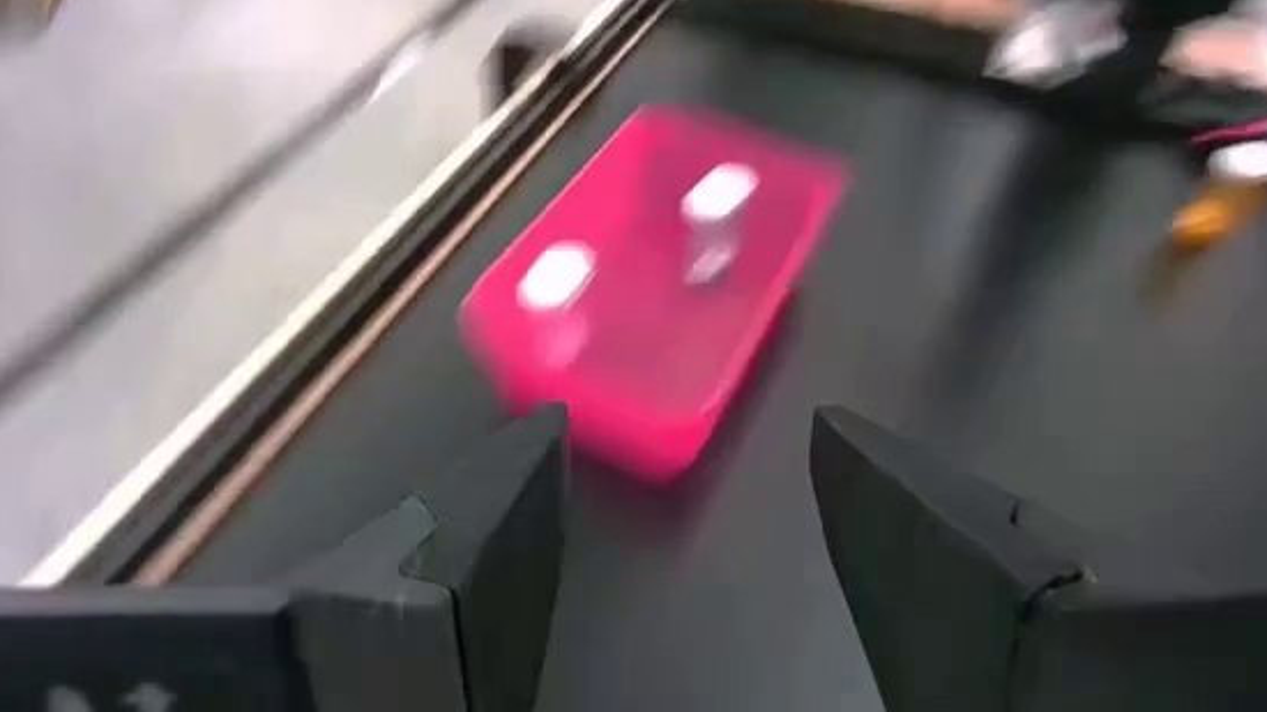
- what length is the small bottle at pixel (715, 203)
No need to be exact. Tell me briefly.
- Probably 74 millimetres.
- Say how far the small bottle at pixel (715, 203) is from the white cap at pixel (560, 273). No need to be exact. Tell me briefly.
- 96 millimetres
- Does the small bottle at pixel (715, 203) measure wider than 79 millimetres across? Write 1 for yes and 0 for no.
- 0
- Depth reading at the small bottle at pixel (715, 203)? No need to be exact. Tell me briefly.
- The camera is 400 millimetres from the small bottle at pixel (715, 203).
